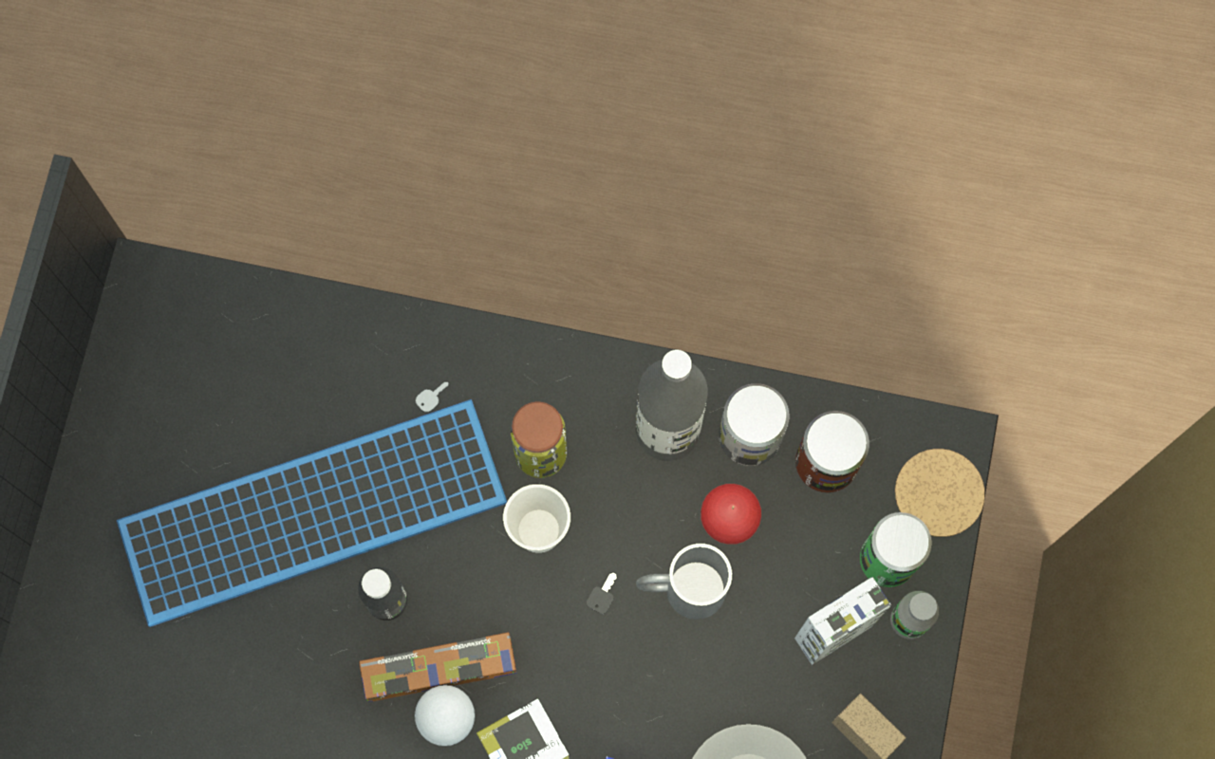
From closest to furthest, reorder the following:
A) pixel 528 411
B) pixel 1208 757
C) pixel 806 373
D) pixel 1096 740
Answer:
1. pixel 1208 757
2. pixel 528 411
3. pixel 1096 740
4. pixel 806 373

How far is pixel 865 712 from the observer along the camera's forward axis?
7.718ft

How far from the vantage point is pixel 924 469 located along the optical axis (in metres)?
2.497

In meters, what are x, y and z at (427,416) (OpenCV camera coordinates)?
(-0.211, 0.043, 2.500)

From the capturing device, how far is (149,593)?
2443 mm

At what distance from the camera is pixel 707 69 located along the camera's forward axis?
344.0cm

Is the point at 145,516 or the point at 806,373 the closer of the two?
the point at 145,516

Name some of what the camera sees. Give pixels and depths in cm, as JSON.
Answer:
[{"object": "can", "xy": [753, 424], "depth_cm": 240.0}, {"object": "box", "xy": [842, 620], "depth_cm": 228.6}]

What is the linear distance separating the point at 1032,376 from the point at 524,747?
1.375 m

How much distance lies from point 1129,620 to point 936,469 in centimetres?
30.7

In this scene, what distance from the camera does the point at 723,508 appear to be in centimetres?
242.4

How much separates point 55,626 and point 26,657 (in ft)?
0.154

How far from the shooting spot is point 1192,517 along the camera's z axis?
7.672ft

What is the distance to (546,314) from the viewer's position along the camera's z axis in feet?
10.945

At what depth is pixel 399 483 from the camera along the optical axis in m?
2.477

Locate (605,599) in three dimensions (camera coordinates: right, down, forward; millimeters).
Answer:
(-3, 254, 2457)

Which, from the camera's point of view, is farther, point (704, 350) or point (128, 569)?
point (704, 350)

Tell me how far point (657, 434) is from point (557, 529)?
188 millimetres
